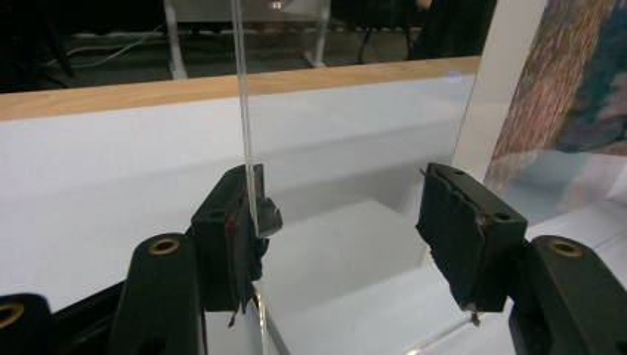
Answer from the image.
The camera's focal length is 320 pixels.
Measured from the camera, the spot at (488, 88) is 10 centimetres away.
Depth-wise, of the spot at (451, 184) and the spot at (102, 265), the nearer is the spot at (451, 184).
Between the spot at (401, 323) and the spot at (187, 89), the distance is 33 centimetres.
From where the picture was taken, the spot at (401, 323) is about 18 centimetres away.
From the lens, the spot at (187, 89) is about 37 centimetres away.
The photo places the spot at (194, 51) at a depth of 183 centimetres.
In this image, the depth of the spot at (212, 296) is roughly 7 centimetres.
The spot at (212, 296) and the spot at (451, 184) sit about 7 centimetres from each other.
